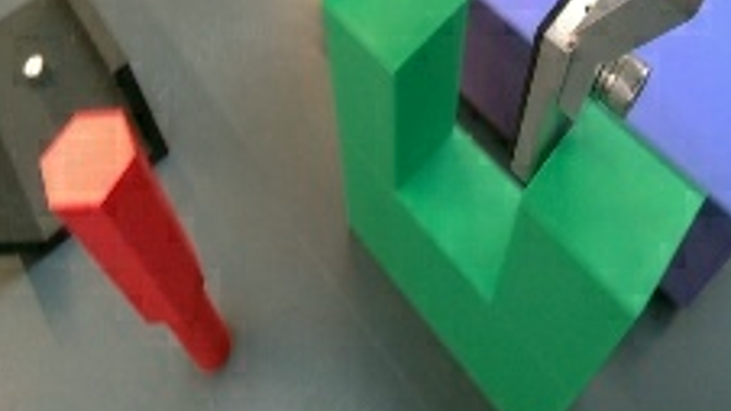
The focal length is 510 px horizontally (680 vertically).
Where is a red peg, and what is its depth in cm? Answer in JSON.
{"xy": [130, 231], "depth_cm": 12.5}
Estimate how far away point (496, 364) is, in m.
0.166
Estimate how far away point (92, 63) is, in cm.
25.9
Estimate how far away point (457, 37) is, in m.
0.148
